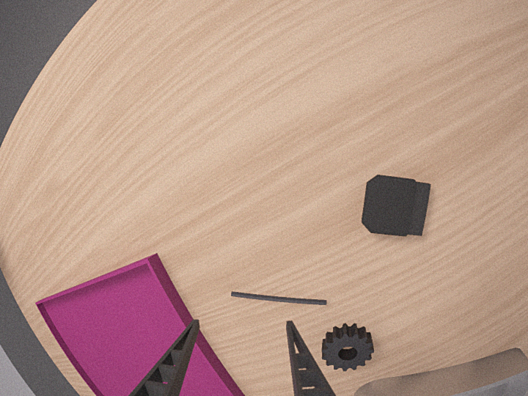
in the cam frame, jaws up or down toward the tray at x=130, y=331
Down.
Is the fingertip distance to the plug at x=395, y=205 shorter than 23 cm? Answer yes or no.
Yes.
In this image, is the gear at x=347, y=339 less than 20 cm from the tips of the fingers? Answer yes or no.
Yes.
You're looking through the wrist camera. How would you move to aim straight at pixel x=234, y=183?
0.9 cm left / 6.0 cm up.
